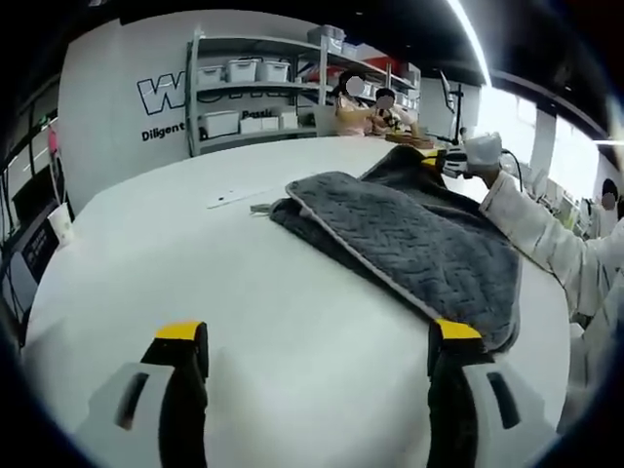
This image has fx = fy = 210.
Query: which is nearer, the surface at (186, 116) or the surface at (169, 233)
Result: The surface at (169, 233).
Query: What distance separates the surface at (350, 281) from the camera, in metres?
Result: 0.192 meters.
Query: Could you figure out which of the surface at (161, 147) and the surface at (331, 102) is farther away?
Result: The surface at (331, 102).
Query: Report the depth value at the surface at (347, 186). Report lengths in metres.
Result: 0.282 meters.
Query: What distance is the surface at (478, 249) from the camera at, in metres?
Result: 0.190 meters.
